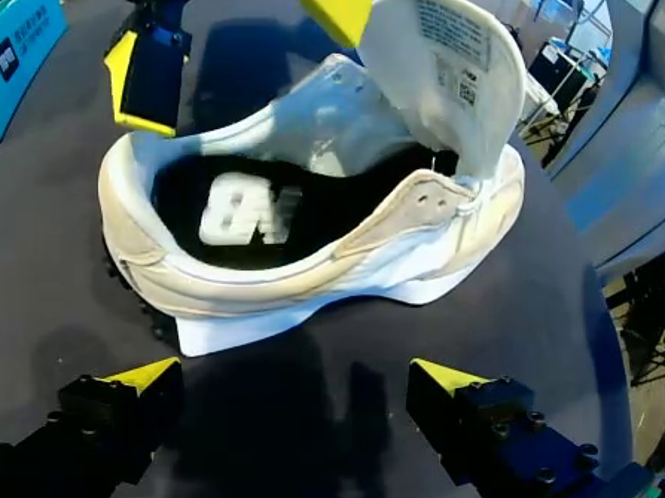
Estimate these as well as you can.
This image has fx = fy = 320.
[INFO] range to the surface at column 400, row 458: 161 mm
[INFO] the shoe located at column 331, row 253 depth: 113 mm
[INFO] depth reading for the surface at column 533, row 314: 224 mm
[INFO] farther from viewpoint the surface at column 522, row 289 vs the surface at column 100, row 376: the surface at column 522, row 289
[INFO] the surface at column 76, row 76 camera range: 262 mm
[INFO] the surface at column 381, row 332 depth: 196 mm
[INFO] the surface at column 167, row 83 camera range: 84 mm
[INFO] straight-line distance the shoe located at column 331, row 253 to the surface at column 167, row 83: 84 mm
